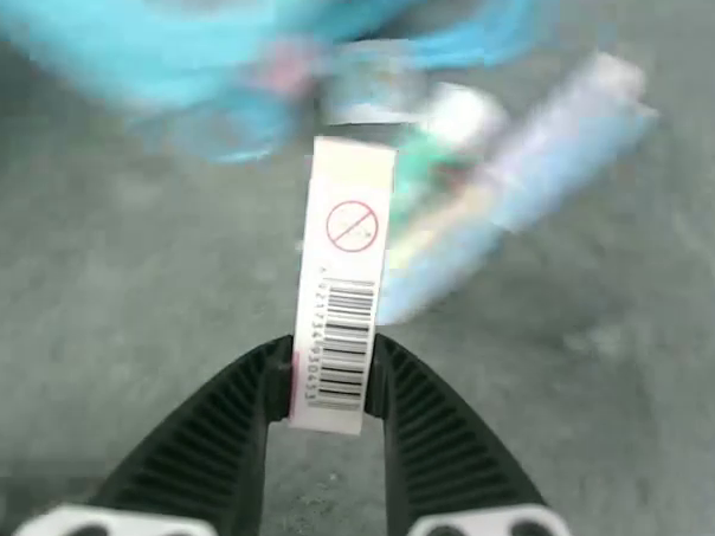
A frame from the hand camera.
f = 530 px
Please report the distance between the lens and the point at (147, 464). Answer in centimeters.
8 centimeters

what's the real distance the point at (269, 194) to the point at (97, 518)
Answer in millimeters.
144 millimeters

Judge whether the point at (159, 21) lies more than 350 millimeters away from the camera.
No

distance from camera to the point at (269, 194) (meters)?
0.20 meters

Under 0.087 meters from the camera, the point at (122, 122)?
No

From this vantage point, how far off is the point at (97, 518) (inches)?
3 inches

